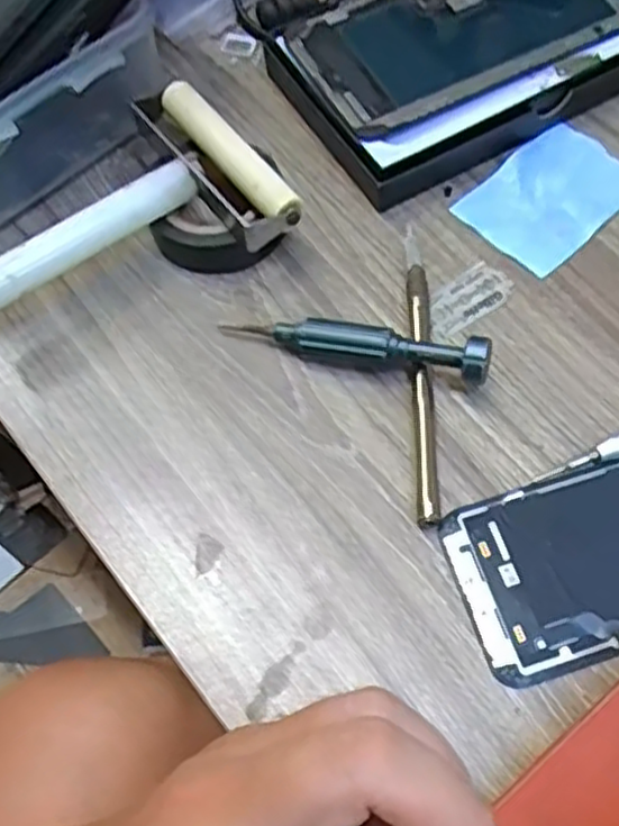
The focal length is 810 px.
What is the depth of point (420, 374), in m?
0.311
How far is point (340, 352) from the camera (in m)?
0.305
